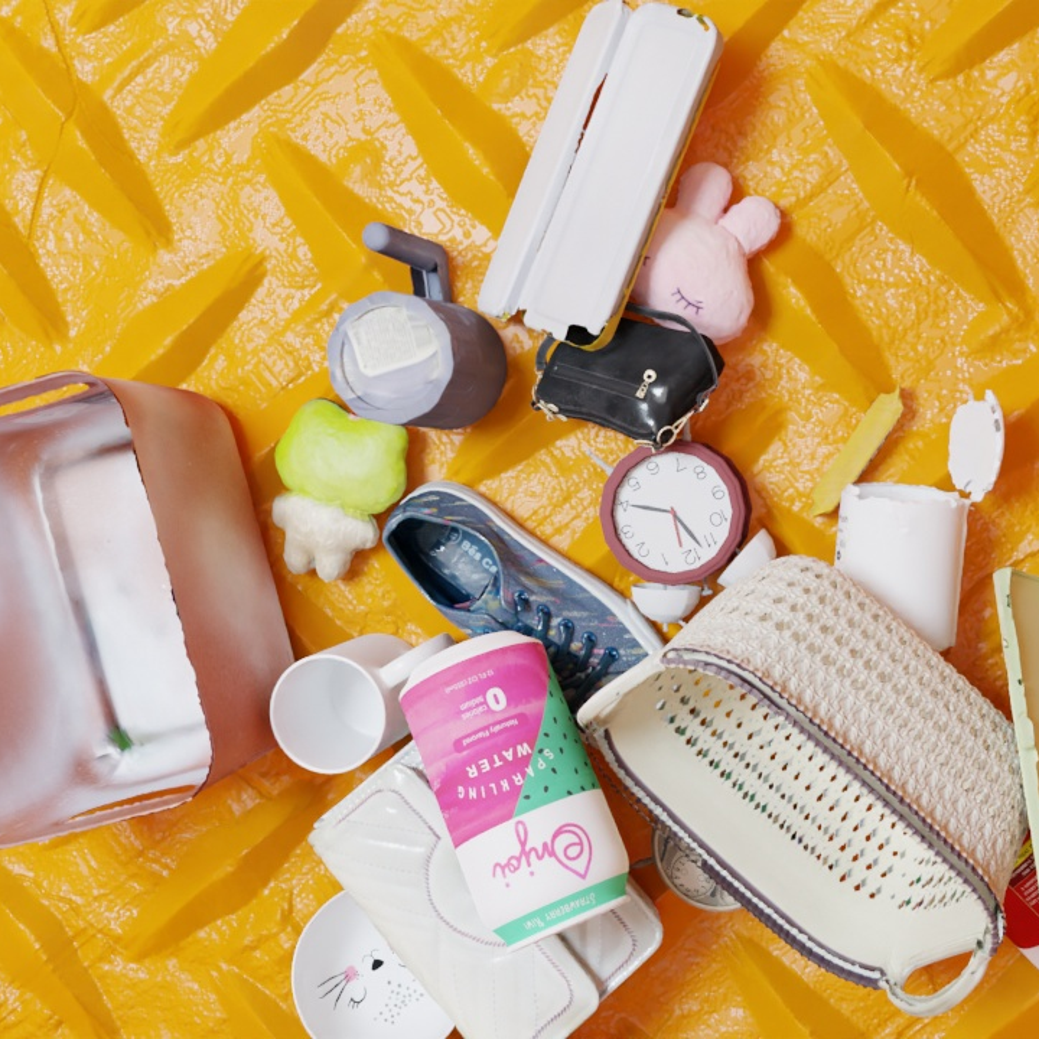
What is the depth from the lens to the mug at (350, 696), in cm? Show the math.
Opposite edges: (269, 716), (454, 642)
True span across the view ≈ 12.7 cm
Span in the image = √((454 − 269)² + (716 − 642)²) = 199 px
Focal length ≈ 1320 px
Distance from the camera = focal length × true span / span in the image = 1320 × 12.7 / 199 = 84.2 cm
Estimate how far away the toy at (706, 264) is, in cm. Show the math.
Opposite edges: (724, 167), (666, 312)
True span across the view ≈ 9.8 cm
Span in the image = √((724 − 666)² + (312 − 167)²) = 156 px
Distance from the camera = focal length × true span / span in the image = 1320 × 9.8 / 156 = 82.9 cm
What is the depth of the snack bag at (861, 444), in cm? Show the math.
Opposite edges: (900, 390), (812, 517)
True span across the view ≈ 9.7 cm
Span in the image = √((900 − 812)² + (517 − 390)²) = 155 px
Distance from the camera = focal length × true span / span in the image = 1320 × 9.7 / 155 = 82.6 cm
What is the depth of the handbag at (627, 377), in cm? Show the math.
Opposite edges: (540, 344), (710, 395)
True span across the view ≈ 10.9 cm
Span in the image = √((710 − 540)² + (395 − 344)²) = 177 px
Distance from the camera = focal length × true span / span in the image = 1320 × 10.9 / 177 = 81.3 cm
